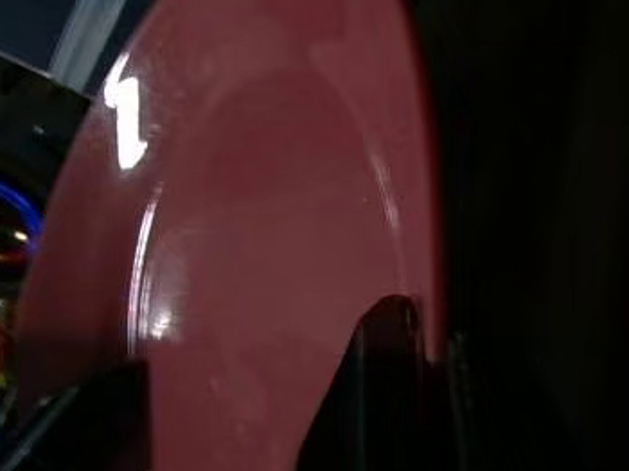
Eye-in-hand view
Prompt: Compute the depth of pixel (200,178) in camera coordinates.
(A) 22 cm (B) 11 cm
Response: A

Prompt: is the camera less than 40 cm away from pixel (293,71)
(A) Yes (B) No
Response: A

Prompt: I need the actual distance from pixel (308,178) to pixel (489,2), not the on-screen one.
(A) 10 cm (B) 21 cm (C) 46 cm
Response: A

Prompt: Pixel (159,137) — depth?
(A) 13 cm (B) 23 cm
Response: B

